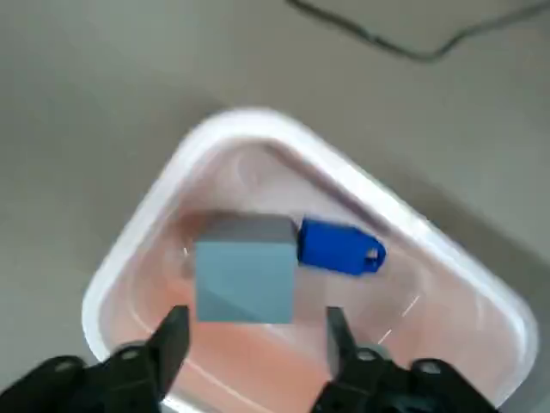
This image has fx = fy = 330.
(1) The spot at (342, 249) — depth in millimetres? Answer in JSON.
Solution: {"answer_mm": 342}
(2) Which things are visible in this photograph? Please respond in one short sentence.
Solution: A pale pink container with a white rim, a grey-blue block, a small blue object, a dark cable and black gripper fingers are visible.
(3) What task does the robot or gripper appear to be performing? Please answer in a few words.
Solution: Reaching for a block.
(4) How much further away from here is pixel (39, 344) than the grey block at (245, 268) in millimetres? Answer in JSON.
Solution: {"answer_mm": 131}
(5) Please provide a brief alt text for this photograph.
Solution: Gripper above a container holding two objects.
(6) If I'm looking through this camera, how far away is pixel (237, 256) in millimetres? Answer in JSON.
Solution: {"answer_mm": 277}
